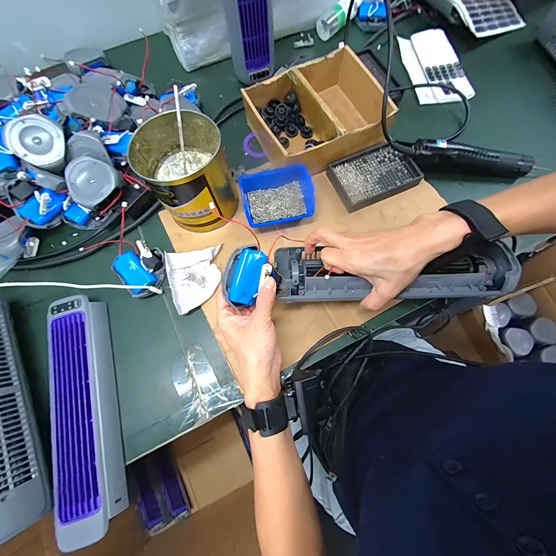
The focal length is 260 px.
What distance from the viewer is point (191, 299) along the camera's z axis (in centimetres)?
39.0

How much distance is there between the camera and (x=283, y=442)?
0.945 feet

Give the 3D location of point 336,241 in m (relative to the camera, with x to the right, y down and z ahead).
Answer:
(0.073, -0.046, 0.323)

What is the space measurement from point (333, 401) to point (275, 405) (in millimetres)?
171

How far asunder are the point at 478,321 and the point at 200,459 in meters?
0.989

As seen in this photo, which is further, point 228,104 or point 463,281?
point 228,104

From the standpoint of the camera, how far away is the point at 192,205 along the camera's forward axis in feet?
1.257

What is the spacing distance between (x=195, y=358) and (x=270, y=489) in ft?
0.612

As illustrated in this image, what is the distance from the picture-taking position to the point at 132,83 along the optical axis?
0.471 metres

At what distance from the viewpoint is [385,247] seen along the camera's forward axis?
284mm

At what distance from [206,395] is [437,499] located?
27.5cm

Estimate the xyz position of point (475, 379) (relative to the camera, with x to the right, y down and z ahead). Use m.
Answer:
(0.200, 0.103, 0.263)

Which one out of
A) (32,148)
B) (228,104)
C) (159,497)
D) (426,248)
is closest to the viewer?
(426,248)

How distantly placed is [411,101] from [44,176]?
0.660 meters

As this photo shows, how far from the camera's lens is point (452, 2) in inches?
20.40

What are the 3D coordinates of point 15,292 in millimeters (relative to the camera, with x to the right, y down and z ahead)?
(-389, 22, 383)

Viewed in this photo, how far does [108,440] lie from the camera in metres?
0.330

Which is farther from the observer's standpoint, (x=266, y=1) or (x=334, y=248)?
(x=266, y=1)

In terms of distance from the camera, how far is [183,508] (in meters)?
0.845

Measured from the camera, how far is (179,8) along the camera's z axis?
464mm

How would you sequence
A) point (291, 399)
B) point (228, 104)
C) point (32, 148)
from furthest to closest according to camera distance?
point (228, 104)
point (32, 148)
point (291, 399)

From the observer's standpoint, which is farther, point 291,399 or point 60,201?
point 60,201

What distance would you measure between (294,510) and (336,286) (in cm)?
24.4
